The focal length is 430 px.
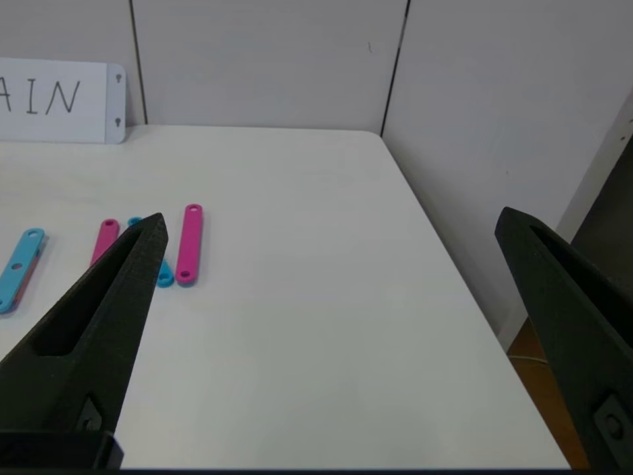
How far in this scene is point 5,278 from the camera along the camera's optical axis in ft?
1.245

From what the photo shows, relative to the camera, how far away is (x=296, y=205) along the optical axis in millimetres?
548

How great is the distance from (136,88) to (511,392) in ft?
2.107

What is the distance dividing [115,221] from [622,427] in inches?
19.12

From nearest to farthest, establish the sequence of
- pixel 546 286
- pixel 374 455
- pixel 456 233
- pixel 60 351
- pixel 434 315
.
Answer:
pixel 60 351, pixel 546 286, pixel 374 455, pixel 434 315, pixel 456 233

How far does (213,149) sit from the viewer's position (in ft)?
2.117

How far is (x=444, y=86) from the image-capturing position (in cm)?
58.9

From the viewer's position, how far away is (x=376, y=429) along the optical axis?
315 mm

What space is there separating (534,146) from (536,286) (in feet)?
1.284

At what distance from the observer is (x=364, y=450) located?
301 millimetres

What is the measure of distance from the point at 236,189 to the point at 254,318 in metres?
0.225

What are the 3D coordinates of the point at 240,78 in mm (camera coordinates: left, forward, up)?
(121, 675, 250)

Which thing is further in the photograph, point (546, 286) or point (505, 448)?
point (505, 448)

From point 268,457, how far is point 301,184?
1.235 feet

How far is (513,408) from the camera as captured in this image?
13.41 inches

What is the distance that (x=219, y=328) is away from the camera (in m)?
0.376

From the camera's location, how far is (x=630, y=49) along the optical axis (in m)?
0.350

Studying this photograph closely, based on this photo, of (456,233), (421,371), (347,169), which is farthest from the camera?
(347,169)

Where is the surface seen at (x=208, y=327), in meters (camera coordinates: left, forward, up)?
(0.096, 0.375, -0.080)

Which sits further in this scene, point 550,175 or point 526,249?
point 550,175

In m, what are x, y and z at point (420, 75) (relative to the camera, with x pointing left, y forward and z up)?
(-0.152, 0.639, 0.238)

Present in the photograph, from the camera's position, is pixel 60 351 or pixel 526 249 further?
pixel 526 249

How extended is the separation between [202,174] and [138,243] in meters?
0.498
